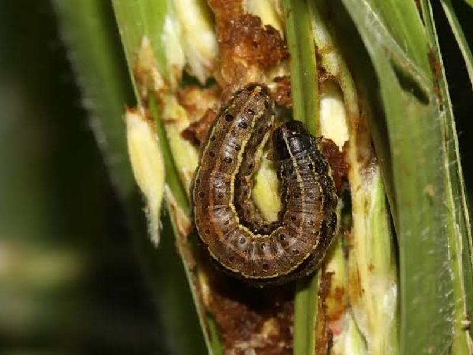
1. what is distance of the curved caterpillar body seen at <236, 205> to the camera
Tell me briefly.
9.3 centimetres from the camera.
